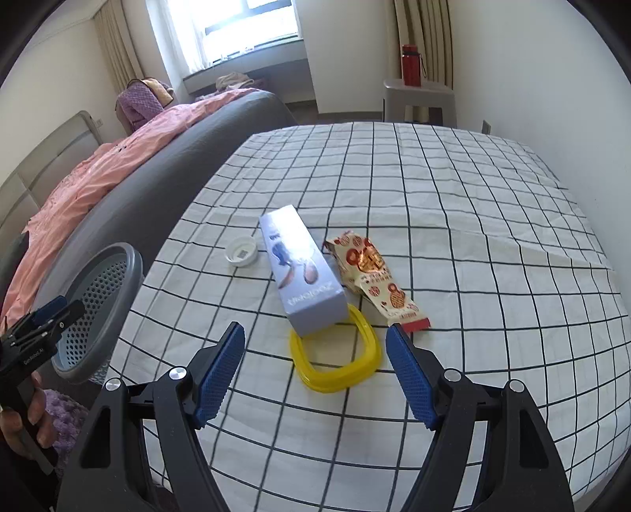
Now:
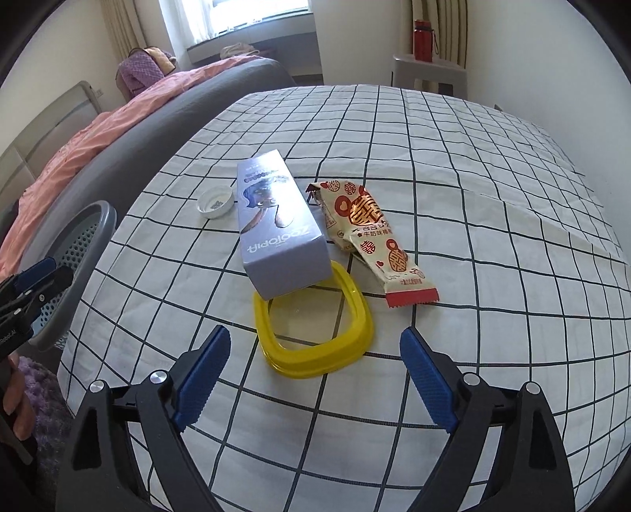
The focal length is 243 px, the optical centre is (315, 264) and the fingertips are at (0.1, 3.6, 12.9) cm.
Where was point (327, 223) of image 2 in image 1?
[340, 272]
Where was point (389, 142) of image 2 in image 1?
[386, 187]
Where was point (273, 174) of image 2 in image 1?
[294, 233]
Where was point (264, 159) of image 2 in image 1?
[282, 214]
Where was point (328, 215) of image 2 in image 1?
[341, 266]
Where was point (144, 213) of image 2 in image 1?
[174, 259]
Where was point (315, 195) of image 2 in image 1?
[329, 248]
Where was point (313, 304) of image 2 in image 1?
[336, 337]
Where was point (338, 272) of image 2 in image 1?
[353, 312]
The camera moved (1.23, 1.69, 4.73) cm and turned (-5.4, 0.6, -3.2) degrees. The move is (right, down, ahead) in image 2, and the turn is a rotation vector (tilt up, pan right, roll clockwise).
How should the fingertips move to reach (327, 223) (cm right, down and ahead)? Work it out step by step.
Match in image 1: (340, 272)
Lens distortion: small
Without the rotation = (340, 272) rotated by (5.4, -0.6, 3.2) degrees = (338, 250)
Parallax in y = 250 − 223 = 27 px
Pixels from centre = 250 − 264 = -14 px
Depth = (focal length × move down − pixels from centre × move ahead) / parallax = (243 × 1.69 − (-14) × 4.73) / 27 = (410.67 − (-66.22)) / 27 = 476.89 / 27 = 17.7 cm
Right of the camera = (x − centre x) × depth / focal length = (327 − 315) × 17.7 / 243 = 0.9 cm
Down from the camera = (y − centre y) × depth / focal length = (223 − 264) × 17.7 / 243 = -3.0 cm
From the fingertips = (right, down, depth) − fingertips = (0.9, -3.0, 17.7) − (0.1, 3.6, 12.9) = (0.8, -6.6, 4.8) cm
Would closing now pinch that exact spot? no
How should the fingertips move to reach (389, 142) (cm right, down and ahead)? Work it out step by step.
Match in image 1: (386, 187)
Lens distortion: too large to triangulate
Estimated depth ≈ 25.3 cm
Right of the camera ≈ 8.8 cm
Down from the camera ≈ -14.5 cm
From the fingertips = (right, down, depth) − fingertips = (8.8, -14.5, 25.3) − (0.1, 3.6, 12.9) = (8.7, -18.1, 12.4) cm
Would closing now pinch that exact spot? no
